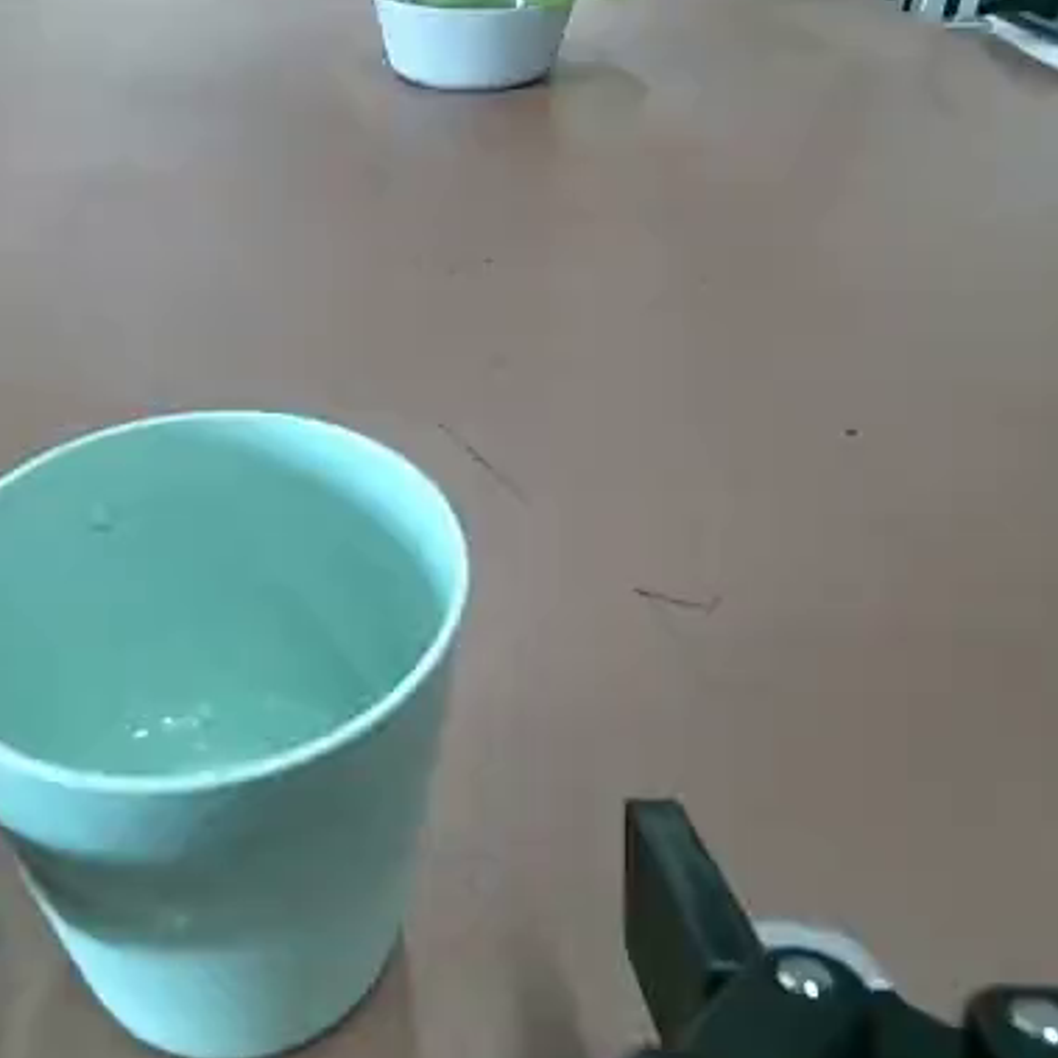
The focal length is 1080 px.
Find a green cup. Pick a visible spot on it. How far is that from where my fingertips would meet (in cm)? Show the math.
Where the fingertips would meet: at (315, 807), depth ≈ 15.6 cm
Green cup: at (194, 702), depth ≈ 20.6 cm
Forward = object depth - fingertip depth = 20.6 - 15.6 = 5.0 cm
Right of the fingertips ≈ -2.6 cm
Down from the fingertips ≈ -0.2 cm
Total distance = sqrt(forward^2 + right^2 + down^2) = sqrt(5.0^2 + (-2.6)^2 + (-0.2)^2) = 5.6 cm
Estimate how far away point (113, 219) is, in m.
0.467
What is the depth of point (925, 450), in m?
0.313
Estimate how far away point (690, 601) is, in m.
0.261
